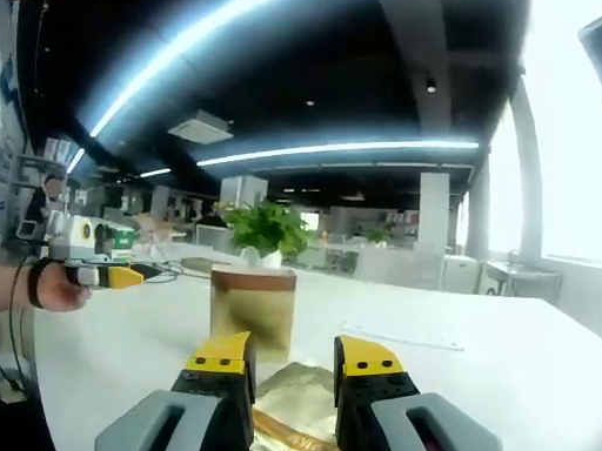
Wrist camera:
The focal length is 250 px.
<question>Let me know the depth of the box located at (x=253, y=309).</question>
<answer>Looks like 35 cm.</answer>
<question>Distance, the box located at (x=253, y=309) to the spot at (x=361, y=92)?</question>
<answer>Around 310 cm, point to point.</answer>
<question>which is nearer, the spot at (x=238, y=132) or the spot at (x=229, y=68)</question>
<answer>Going with the spot at (x=229, y=68).</answer>
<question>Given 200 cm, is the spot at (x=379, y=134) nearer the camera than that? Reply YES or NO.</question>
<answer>NO</answer>
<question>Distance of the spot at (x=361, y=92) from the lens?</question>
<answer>I'd say 274 cm.</answer>
